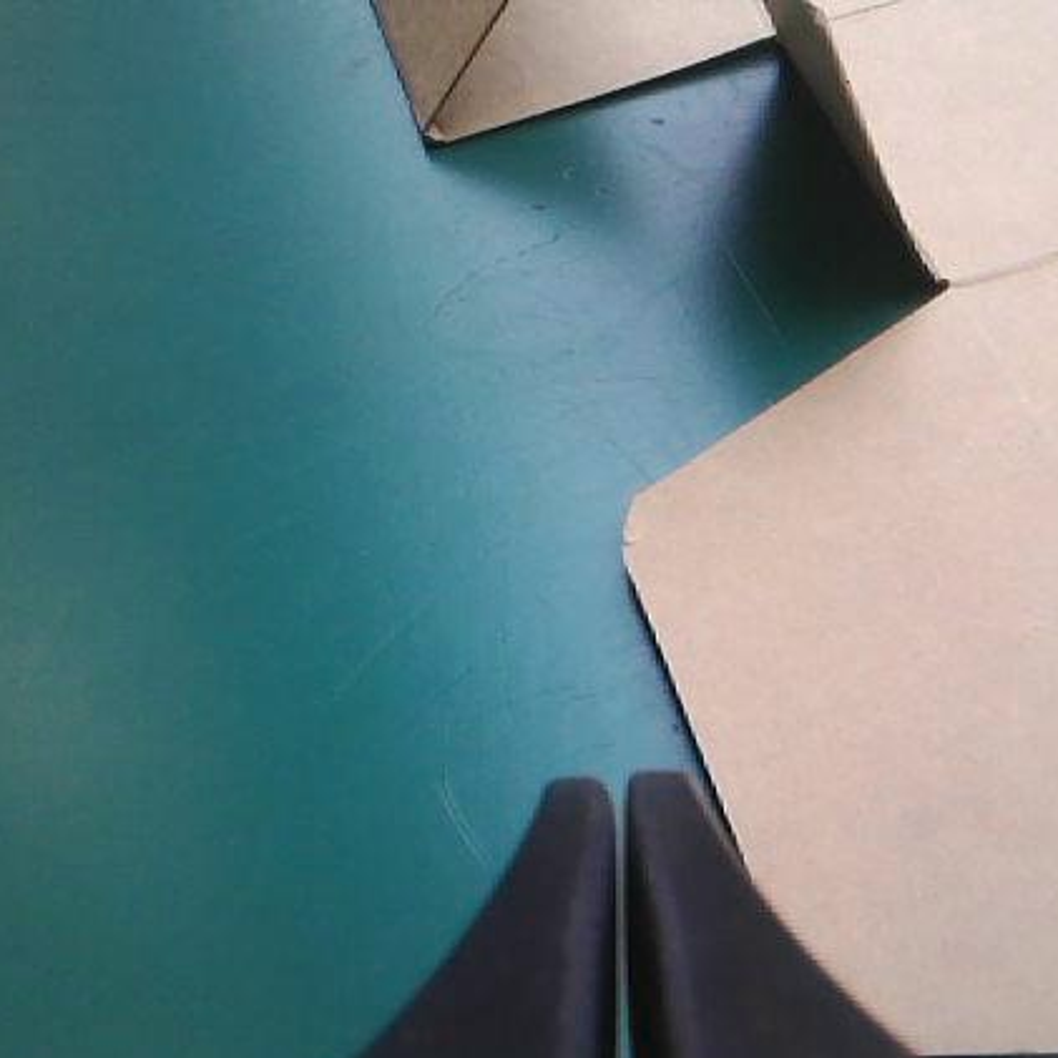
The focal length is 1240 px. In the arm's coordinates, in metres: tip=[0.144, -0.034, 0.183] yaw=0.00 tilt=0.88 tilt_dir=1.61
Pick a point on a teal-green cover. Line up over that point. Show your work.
Teal-green cover: pixel (141, 501)
Spot straight below the gripper: (654, 1047)
Offset right in the picture ≈ -0.110 m
Offset up in the picture ≈ 0.118 m
Picture right, in the arm's axes = (cos(yaw), sin(yaw)) = (cos(0.00), sin(0.00)) = (1.000, 0.000)
Picture up, in the arm's axes = (-sin(yaw), cos(yaw)) = (0.000, 1.000)
Move = offset right * picture right + offset up * picture up = -0.110 * (1.000, 0.000) + 0.118 * (0.000, 1.000) = (-0.110, 0.118) m
New position = tip + move = (0.144, -0.034) + (-0.110, 0.118) = (0.034, 0.084) m
Distance to move = sqrt((-0.110)^2 + 0.118^2) = 0.161 m
Lined up before the move (within 0.02 m)? 0.161 >= 0.02, so no
